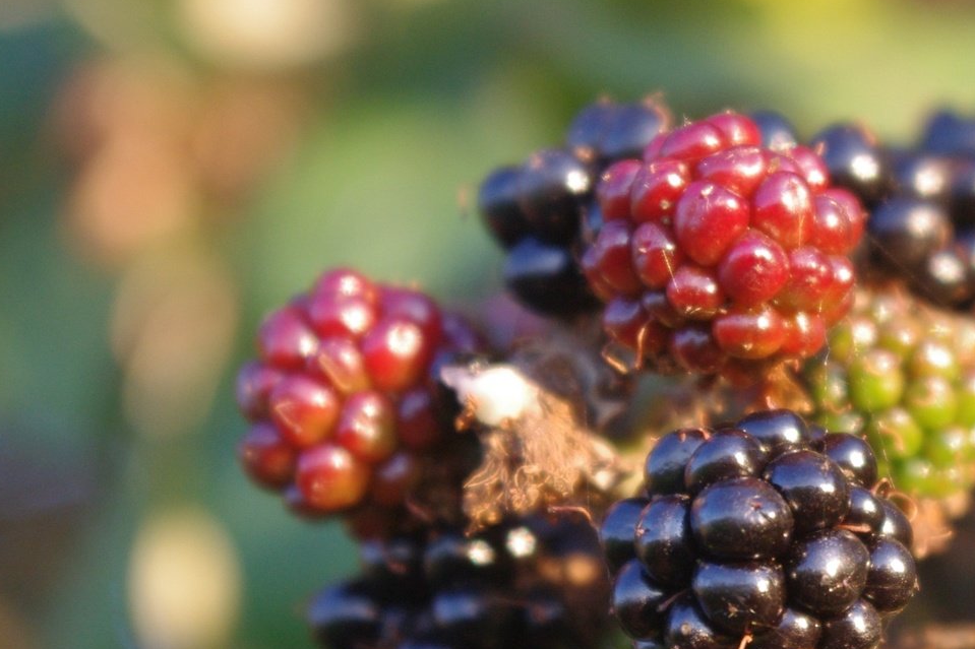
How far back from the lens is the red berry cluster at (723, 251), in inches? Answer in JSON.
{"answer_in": 4.9}
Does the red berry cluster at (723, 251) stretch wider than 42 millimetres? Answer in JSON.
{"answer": false}
